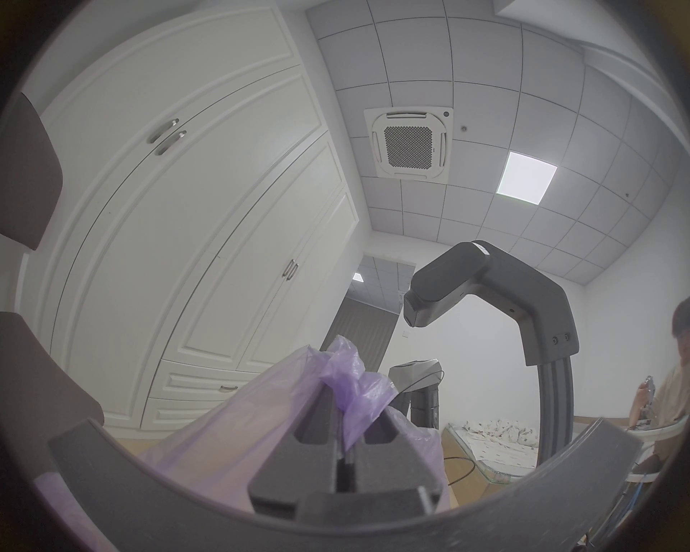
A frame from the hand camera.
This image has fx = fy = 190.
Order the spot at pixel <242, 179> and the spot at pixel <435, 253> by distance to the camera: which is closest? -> The spot at pixel <242, 179>.
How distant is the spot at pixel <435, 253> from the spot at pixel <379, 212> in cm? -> 114 centimetres.
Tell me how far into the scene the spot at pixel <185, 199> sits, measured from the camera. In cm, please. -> 45 centimetres.
